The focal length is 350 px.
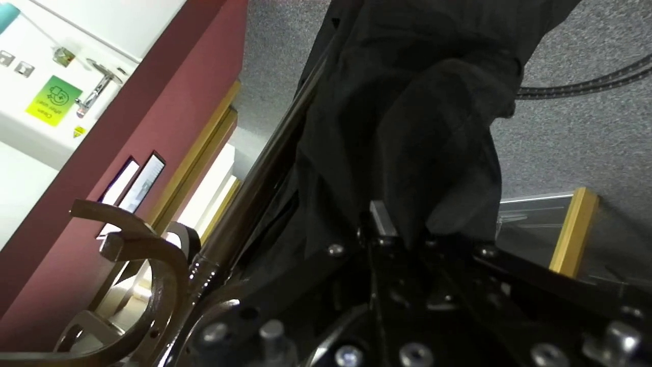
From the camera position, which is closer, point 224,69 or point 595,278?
point 224,69

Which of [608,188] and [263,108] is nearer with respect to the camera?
[608,188]

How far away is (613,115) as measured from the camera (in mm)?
1775

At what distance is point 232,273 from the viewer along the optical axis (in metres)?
0.375

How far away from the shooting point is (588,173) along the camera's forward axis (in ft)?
7.503

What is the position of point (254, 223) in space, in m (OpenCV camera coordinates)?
(-0.074, 0.045, 0.391)

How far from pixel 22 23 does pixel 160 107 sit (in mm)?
1097

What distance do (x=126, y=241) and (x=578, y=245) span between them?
112.90 inches

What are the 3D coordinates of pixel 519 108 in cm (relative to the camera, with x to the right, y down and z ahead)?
(116.8, -43.6, 205.2)

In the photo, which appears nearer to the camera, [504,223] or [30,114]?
[30,114]

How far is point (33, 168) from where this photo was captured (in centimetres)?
195.7

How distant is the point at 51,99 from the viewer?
2.227 meters

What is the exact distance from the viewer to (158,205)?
10.469 feet

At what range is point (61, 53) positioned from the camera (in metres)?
2.230

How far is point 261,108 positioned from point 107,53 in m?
2.294

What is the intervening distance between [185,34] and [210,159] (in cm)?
224.0

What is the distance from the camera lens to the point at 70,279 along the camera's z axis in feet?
6.856
